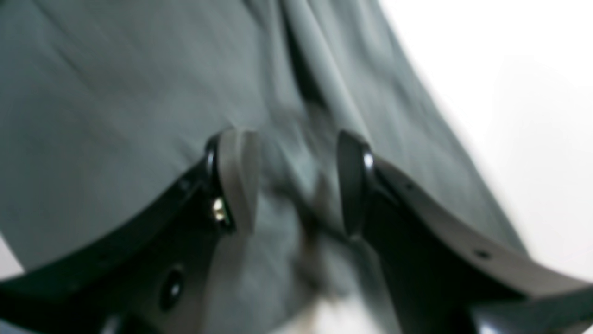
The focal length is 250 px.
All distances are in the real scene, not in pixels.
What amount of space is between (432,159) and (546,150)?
0.092m

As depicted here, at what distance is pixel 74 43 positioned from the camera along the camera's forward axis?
17.1cm

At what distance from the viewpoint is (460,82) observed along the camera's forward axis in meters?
0.187

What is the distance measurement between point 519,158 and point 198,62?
0.796ft

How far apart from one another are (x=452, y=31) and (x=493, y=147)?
9.2cm

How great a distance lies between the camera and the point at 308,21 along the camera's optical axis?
0.179 meters

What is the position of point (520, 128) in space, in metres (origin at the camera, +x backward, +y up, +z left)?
(-0.188, 0.029, -0.167)

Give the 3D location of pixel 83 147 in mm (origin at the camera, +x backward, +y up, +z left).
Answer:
(-167, 13, 142)

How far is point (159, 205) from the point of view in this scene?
0.234 feet

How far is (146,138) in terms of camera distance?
17.0 cm

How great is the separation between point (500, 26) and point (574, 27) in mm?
63

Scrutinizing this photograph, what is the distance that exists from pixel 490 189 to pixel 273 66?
7.07 inches

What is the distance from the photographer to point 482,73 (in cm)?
18.9

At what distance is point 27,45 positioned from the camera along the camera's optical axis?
16.9 cm

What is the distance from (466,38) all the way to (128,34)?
0.800 ft

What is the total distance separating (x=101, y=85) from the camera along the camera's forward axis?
0.170 meters

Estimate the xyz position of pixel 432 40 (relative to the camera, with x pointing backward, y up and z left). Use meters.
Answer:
(-0.188, 0.094, -0.100)

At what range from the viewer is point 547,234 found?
0.185 metres
